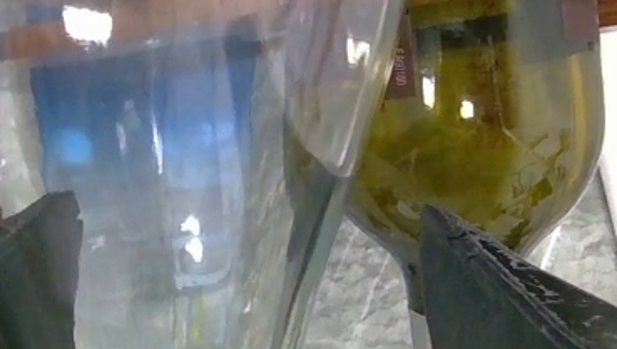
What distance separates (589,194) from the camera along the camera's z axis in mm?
365

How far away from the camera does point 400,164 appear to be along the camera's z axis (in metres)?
0.17

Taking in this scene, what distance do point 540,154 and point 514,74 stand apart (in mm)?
21

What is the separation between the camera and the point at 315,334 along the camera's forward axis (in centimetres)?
33.6

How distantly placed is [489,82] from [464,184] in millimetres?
25

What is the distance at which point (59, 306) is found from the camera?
123 millimetres

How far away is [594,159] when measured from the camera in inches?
7.20

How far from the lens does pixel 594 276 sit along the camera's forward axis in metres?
0.37

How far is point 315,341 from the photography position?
33.7 centimetres

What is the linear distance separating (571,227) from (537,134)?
20.8cm

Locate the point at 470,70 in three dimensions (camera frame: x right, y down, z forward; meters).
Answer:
(0.037, -0.024, 0.167)

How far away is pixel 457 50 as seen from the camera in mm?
165

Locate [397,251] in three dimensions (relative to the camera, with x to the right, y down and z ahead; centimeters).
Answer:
(2.2, 1.9, 18.7)

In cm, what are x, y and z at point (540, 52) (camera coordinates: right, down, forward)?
(5.4, -2.8, 16.9)

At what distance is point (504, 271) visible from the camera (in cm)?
10.7
